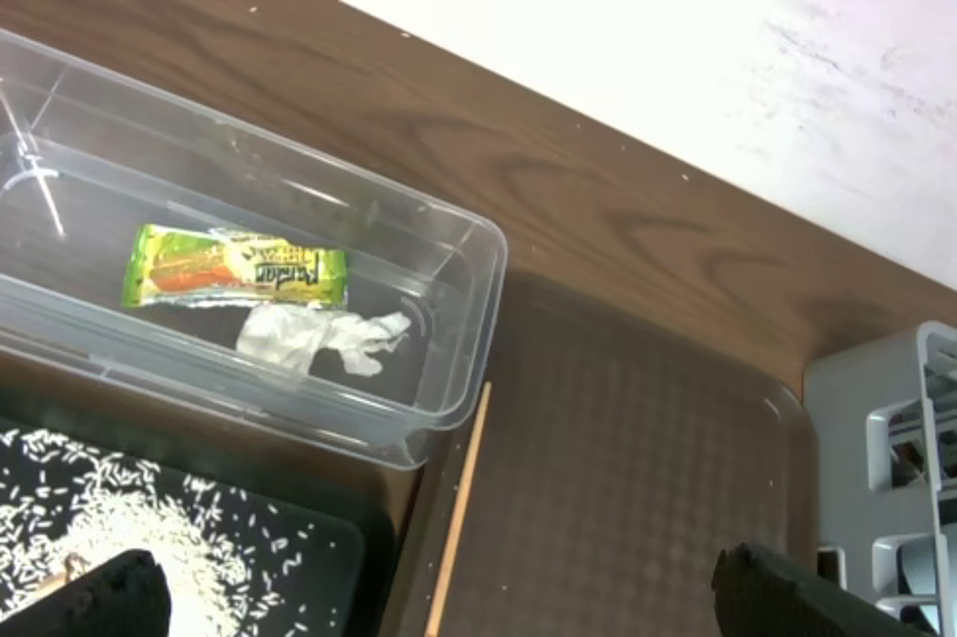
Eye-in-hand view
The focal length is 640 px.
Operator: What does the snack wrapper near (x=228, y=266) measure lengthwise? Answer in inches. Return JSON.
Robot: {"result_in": 5.2}
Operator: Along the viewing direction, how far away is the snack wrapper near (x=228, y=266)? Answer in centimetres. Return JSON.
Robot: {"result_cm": 41.0}
